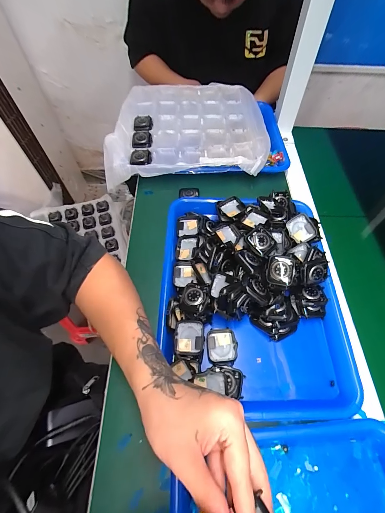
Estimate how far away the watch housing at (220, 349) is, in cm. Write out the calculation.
Opposite edges: (221, 329), (221, 365)
True size ≈ 4.8 cm
Size in pixels = 365 - 329 = 36 px
Focal length ≈ 260 px
Depth = focal length * true size / size in pixels = 260 * 4.8 / 36 = 34.7 cm
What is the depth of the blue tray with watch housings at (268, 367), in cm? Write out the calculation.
Opposite edges: (162, 262), (363, 394)
True size ≈ 33.9 cm
Size in pixels = sqrt((363 - 162)^2 + (394 - 262)^2) = 240 px
Depth = focal length * true size / size in pixels = 260 * 33.9 / 240 = 36.7 cm
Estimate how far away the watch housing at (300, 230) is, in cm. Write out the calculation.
Opposite edges: (297, 214), (312, 240)
True size ≈ 4.7 cm
Size in pixels = sqrt((312 - 297)^2 + (240 - 214)^2) = 30 px
Depth = focal length * true size / size in pixels = 260 * 4.7 / 30 = 40.7 cm
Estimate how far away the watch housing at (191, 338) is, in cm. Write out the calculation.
Opposite edges: (189, 321), (189, 359)
True size ≈ 5.0 cm
Size in pixels = 359 - 321 = 38 px
Depth = focal length * true size / size in pixels = 260 * 5.0 / 38 = 34.2 cm
